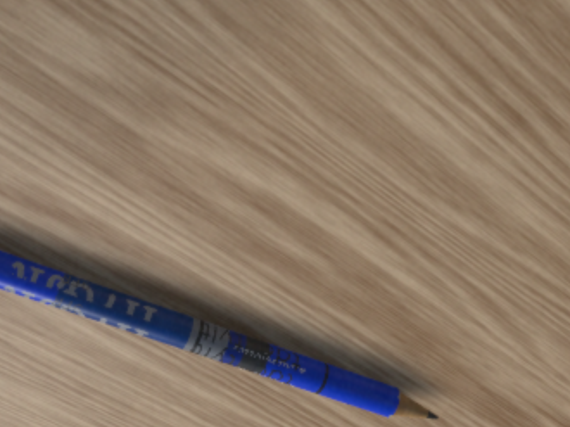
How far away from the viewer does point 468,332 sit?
0.552 feet

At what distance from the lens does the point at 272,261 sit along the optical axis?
0.156m

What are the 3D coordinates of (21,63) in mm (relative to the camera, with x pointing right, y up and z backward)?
(-44, 25, -130)

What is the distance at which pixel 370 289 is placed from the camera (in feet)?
0.526

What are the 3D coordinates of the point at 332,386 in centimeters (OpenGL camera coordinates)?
(1.0, -3.8, -16.8)

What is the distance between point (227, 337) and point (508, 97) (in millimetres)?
74

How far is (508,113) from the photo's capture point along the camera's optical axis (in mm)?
137

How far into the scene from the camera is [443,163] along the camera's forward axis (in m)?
0.143

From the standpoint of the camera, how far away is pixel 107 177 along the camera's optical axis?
0.469 feet

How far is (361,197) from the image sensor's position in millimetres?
147

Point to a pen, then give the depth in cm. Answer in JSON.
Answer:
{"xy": [161, 324], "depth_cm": 15.7}

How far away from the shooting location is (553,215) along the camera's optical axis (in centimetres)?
15.0
